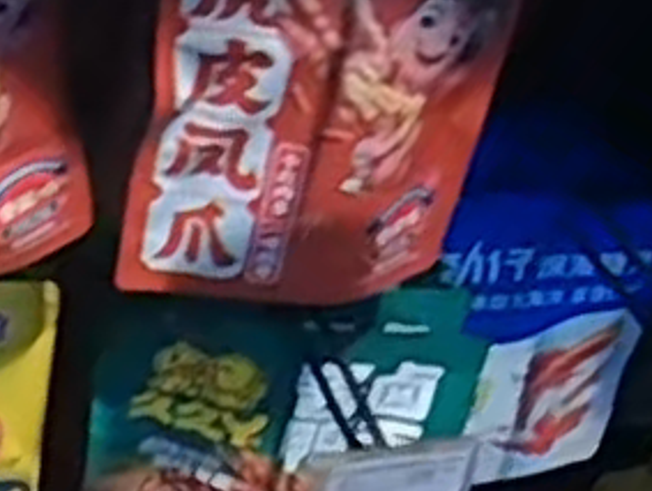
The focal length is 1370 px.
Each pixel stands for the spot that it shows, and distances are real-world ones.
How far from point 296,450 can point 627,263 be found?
0.762 ft

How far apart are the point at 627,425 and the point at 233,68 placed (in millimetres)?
562

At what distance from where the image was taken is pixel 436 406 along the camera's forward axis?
2.484ft

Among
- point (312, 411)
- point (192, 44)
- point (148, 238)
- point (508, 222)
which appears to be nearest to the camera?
point (192, 44)

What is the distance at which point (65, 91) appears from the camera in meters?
0.600

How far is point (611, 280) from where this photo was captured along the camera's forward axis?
0.846 m

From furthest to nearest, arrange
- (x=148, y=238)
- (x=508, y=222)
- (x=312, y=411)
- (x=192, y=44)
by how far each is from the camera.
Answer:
(x=508, y=222), (x=312, y=411), (x=148, y=238), (x=192, y=44)

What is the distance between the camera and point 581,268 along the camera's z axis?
2.775ft

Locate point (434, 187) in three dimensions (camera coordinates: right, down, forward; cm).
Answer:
(4.9, -2.7, 64.0)

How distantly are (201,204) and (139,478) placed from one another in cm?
22.8

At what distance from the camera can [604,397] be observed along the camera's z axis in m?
0.961

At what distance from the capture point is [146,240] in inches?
24.13

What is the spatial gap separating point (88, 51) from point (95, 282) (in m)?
0.149

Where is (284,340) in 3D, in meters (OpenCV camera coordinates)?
(-0.021, 0.048, 0.706)

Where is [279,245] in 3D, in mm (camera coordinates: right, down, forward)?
(-21, 0, 615)

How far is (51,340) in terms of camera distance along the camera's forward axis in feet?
2.377

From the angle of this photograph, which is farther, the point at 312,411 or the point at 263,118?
the point at 312,411

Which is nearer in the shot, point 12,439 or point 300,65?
point 300,65

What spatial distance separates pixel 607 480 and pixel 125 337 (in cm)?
54.4

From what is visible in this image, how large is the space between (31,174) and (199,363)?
0.171 metres

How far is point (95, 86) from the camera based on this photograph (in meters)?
0.601

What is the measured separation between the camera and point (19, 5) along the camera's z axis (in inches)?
21.49
